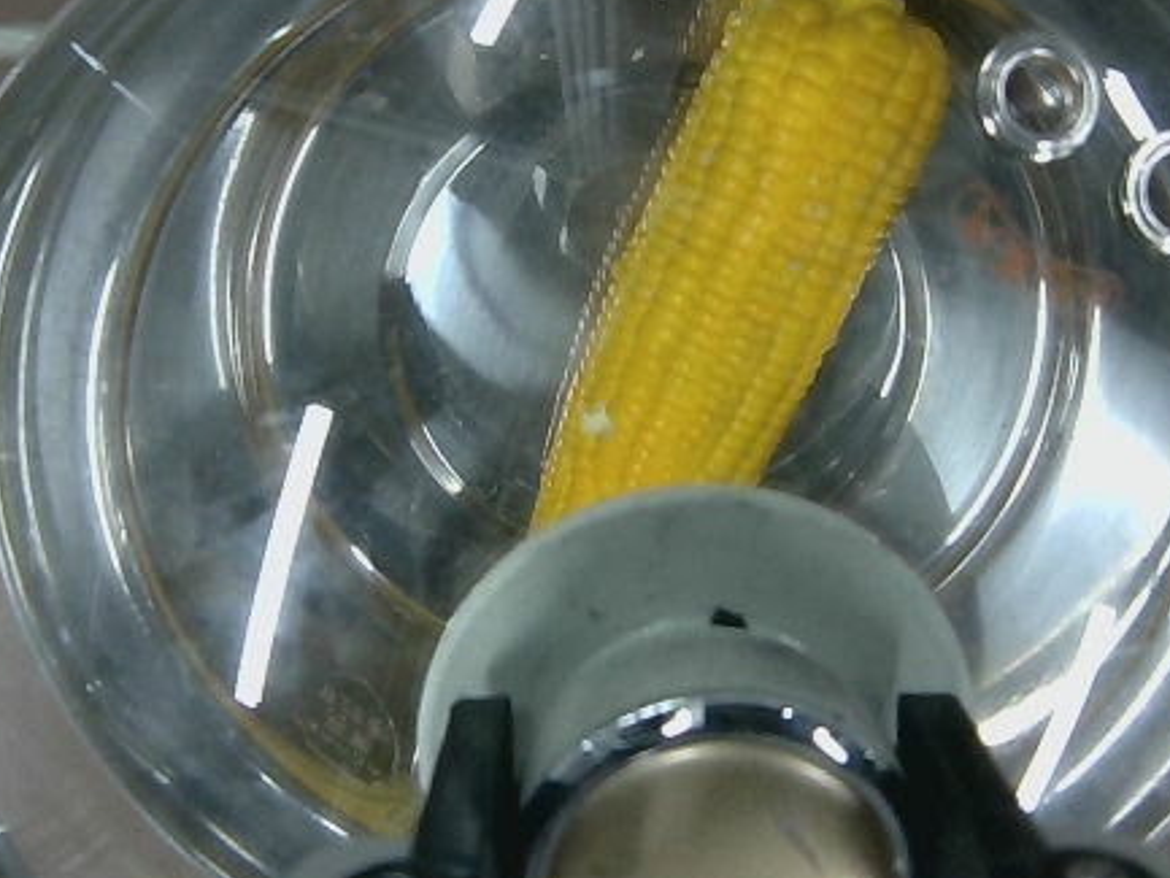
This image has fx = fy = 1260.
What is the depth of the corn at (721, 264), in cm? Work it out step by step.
Real span: about 4.7 cm
Edges: (636, 223), (840, 322)
Apparent span = sqrt((840 - 636)^2 + (322 - 223)^2) = 227 px
Distance from the camera = focal length * real span / apparent span = 1260 * 4.7 / 227 = 26.1 cm
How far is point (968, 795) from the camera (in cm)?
12.8
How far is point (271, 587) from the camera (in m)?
0.26
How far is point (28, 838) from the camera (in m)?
0.20
